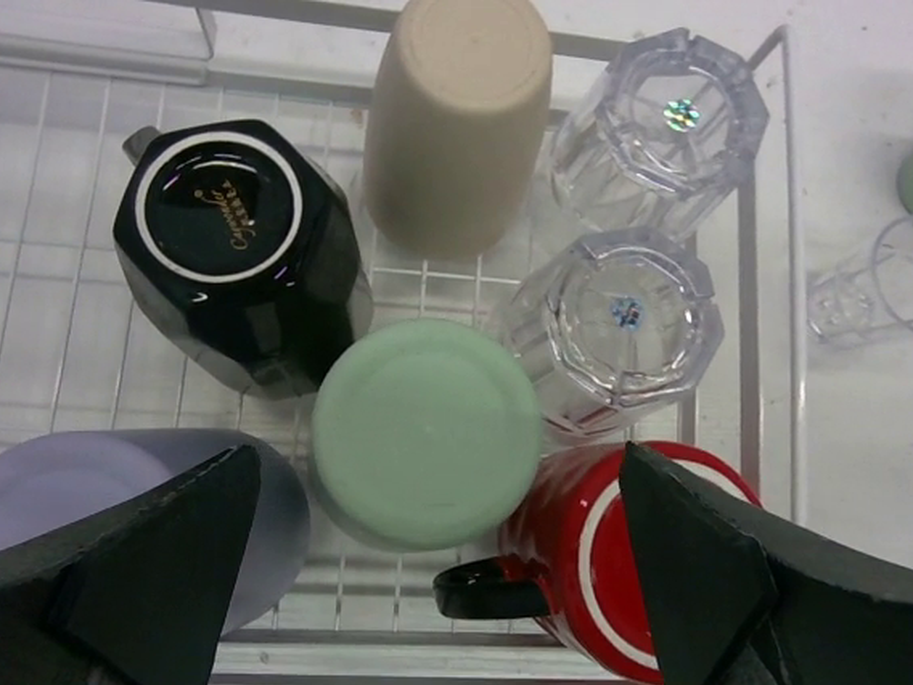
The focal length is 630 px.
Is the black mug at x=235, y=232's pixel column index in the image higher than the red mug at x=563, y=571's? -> no
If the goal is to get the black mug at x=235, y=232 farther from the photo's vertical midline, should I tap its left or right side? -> right
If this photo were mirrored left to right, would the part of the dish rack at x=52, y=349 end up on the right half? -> yes
